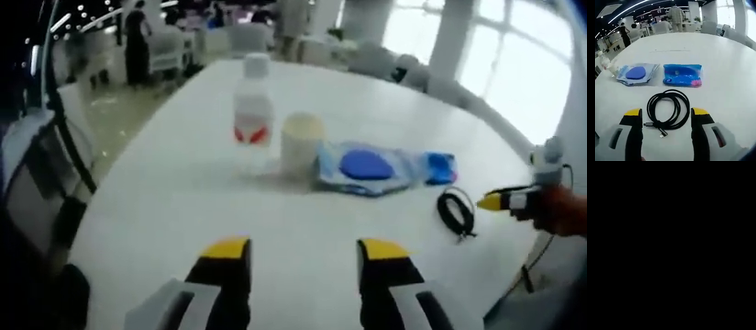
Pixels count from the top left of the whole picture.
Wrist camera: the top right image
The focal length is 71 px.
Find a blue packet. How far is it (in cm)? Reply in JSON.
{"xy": [682, 74], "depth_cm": 23.3}
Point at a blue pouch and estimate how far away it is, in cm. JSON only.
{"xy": [636, 73], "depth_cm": 29.0}
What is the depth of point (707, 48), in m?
0.387
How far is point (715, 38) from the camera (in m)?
0.544
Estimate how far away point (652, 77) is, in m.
0.274
